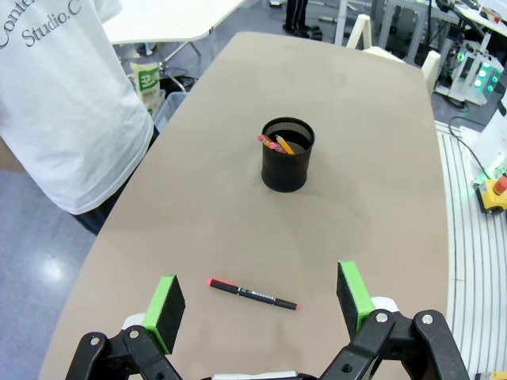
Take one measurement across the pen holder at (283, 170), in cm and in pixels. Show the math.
True span ≈ 12.6 cm
Opposite edges: (287, 192), (288, 117)
Span in the image = √((288 − 287)² + (192 − 117)²) = 75 px
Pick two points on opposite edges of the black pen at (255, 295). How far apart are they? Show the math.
True span ≈ 13.7 cm
Opposite edges: (207, 280), (298, 309)
Span in the image = √((298 − 207)² + (309 − 280)²) = 96 px
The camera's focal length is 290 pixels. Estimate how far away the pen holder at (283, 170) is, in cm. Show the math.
Distance from the camera = focal length × true span ÷ span in the image = 290 × 12.6 ÷ 75 = 48.7 cm
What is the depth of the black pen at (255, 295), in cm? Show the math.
Distance from the camera = focal length × true span ÷ span in the image = 290 × 13.7 ÷ 96 = 41.4 cm
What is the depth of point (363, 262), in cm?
42.3
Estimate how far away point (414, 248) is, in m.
0.43
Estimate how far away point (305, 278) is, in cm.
41.4
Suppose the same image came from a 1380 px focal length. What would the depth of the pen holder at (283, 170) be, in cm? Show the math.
Distance from the camera = focal length × true span ÷ span in the image = 1380 × 12.6 ÷ 75 = 231.8 cm
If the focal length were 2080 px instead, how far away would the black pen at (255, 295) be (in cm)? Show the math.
Distance from the camera = focal length × true span ÷ span in the image = 2080 × 13.7 ÷ 96 = 296.8 cm
